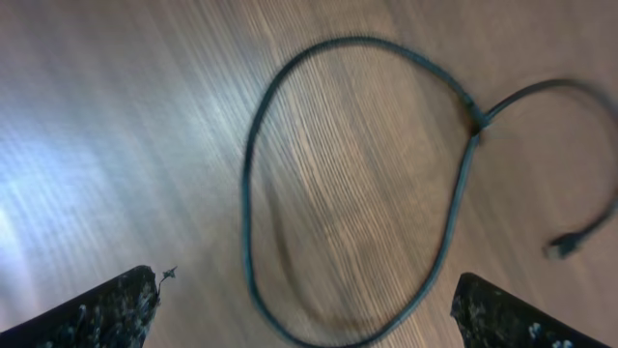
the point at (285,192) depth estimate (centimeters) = 21.6
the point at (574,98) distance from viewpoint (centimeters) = 25.9
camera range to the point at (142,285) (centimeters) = 8.8
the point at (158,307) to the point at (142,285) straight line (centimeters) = 13.6
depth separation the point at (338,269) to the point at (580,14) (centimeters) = 3.7
